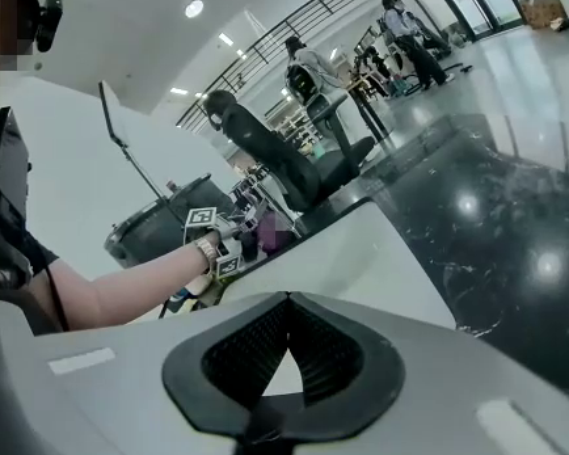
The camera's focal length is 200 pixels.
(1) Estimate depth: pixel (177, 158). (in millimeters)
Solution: 2633
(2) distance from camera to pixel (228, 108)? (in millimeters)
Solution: 762
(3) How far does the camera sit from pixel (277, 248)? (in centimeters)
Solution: 49.6
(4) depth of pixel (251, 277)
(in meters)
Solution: 0.499
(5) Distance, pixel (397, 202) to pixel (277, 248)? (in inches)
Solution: 11.8
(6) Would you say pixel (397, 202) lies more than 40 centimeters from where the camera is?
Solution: No
